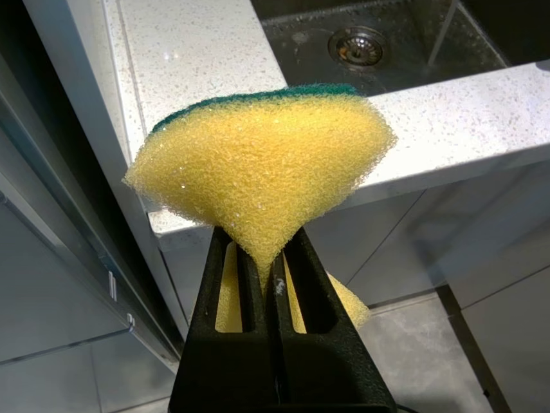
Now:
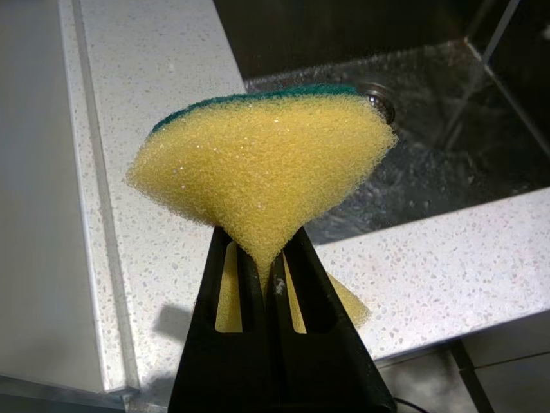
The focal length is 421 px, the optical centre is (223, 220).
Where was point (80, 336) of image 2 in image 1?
[121, 132]
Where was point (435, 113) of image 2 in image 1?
[418, 51]
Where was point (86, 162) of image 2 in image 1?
[117, 36]
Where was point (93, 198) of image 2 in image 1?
[124, 61]
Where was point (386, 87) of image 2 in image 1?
[374, 30]
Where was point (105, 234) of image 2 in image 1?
[134, 89]
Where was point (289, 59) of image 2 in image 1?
[287, 2]
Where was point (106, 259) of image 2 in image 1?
[136, 102]
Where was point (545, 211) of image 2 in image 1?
[500, 84]
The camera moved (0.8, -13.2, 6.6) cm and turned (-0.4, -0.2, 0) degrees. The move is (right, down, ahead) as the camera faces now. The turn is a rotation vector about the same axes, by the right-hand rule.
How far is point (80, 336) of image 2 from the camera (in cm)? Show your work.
In image 1: (121, 132)
Lens distortion: small
With the camera's turn undone = (121, 132) rotated by (0.4, 0.2, 0) degrees = (122, 129)
Disparity in y = 129 − 336 = -207 px
Pixels from centre = 129 − 220 = -91 px
Depth = (focal length × move down − pixels from centre × move ahead) / disparity = (421 × (-13.2) − (-91) × 6.6) / (-207) = (-5557.2 − (-600.6)) / (-207) = -4956.6 / (-207) = 23.9 cm
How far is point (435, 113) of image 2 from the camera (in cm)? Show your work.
In image 1: (418, 51)
Lens distortion: small
With the camera's turn undone = (418, 51) rotated by (0.4, 0.2, 0) degrees = (420, 47)
Disparity in y = 47 − 113 = -66 px
Pixels from centre = 47 − 220 = -173 px
Depth = (focal length × move down − pixels from centre × move ahead) / disparity = (421 × (-13.2) − (-173) × 6.6) / (-66) = (-5557.2 − (-1141.8)) / (-66) = -4415.4 / (-66) = 66.9 cm
